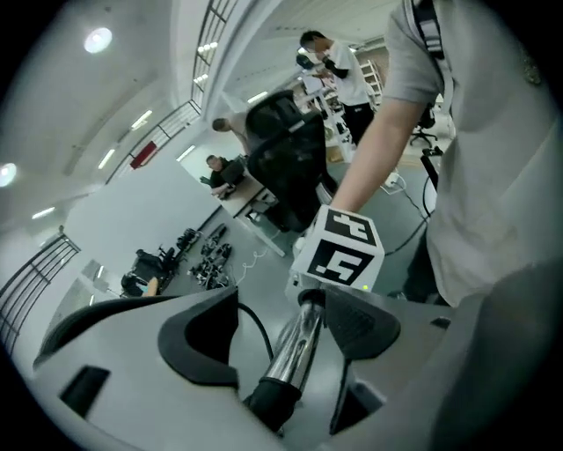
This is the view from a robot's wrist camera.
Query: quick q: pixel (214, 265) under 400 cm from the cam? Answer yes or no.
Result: yes
